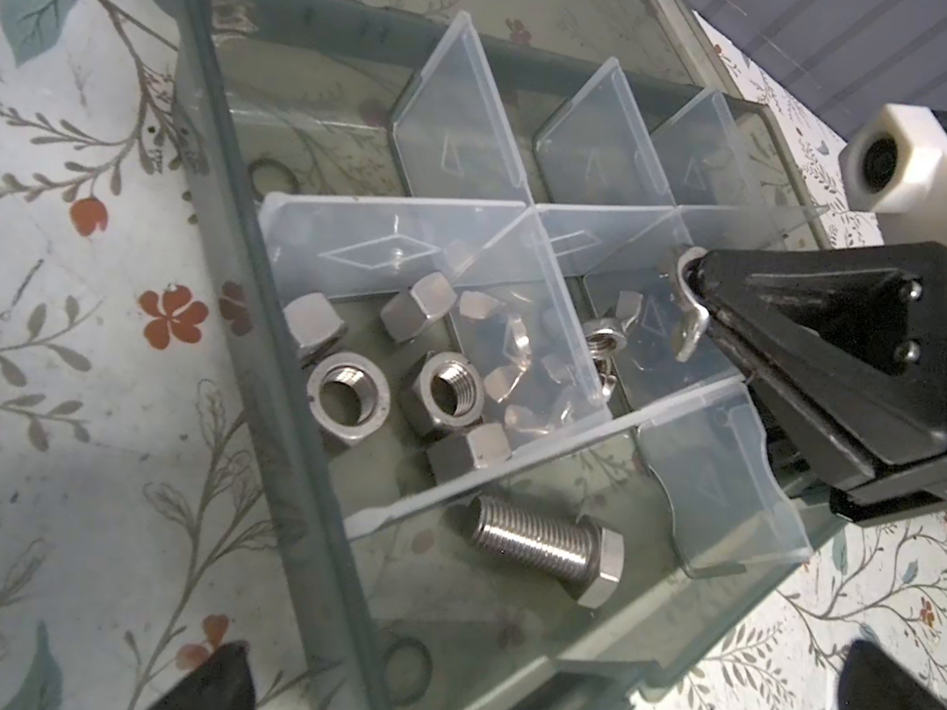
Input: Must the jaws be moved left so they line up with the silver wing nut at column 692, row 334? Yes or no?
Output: no
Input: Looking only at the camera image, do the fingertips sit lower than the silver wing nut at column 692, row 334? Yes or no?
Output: yes
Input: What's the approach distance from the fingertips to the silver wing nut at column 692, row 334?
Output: 4.0 inches
